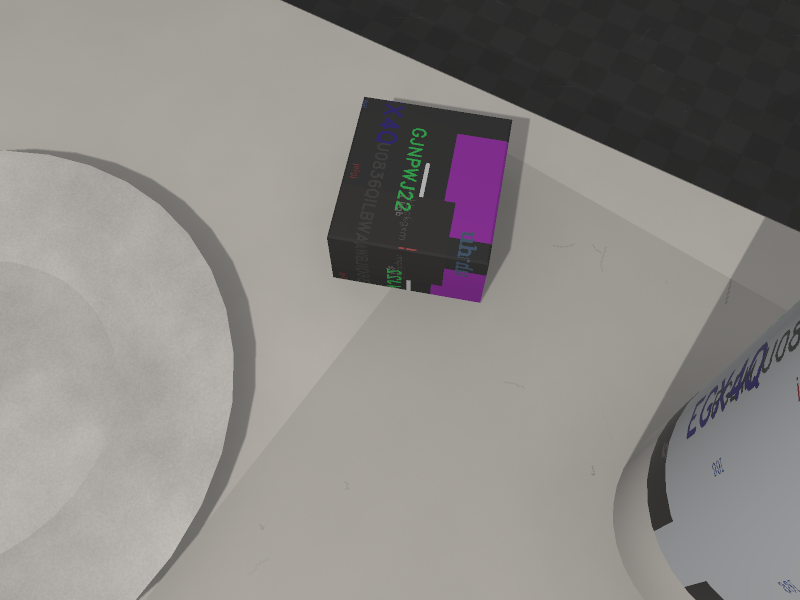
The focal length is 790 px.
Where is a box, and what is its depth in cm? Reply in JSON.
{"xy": [419, 199], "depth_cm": 27.9}
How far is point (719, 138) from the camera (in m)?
1.160
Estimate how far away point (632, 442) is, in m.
0.276
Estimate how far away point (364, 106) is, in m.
0.297
